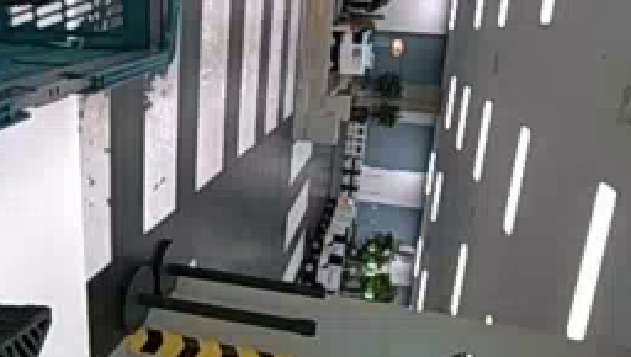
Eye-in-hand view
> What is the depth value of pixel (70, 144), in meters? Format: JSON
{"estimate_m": 0.54}
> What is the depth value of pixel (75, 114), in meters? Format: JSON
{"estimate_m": 0.54}
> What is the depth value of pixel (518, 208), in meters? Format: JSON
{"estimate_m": 6.23}
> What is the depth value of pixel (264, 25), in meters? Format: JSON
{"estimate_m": 4.53}
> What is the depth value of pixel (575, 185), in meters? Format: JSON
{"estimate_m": 4.62}
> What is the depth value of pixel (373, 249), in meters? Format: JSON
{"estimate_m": 10.99}
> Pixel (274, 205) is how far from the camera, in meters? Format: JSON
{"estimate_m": 6.12}
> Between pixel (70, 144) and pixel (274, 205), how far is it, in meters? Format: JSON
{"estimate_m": 5.60}
